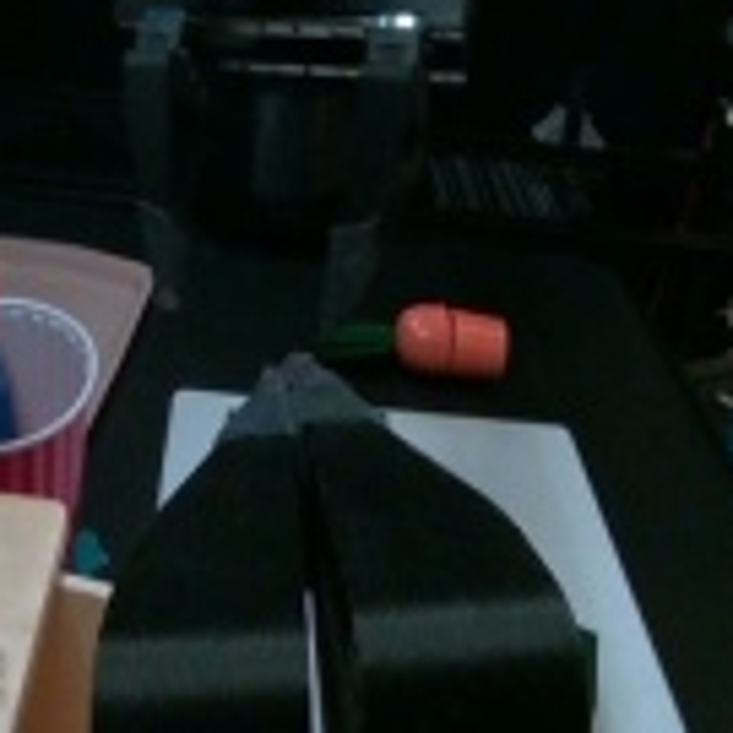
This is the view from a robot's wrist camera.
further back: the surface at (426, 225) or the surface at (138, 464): surface at (426, 225)
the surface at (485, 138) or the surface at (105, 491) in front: surface at (105, 491)
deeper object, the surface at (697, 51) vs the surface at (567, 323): surface at (697, 51)
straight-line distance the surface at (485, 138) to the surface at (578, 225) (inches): 5.3
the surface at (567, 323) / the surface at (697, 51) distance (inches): 13.4
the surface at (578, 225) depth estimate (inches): 27.2
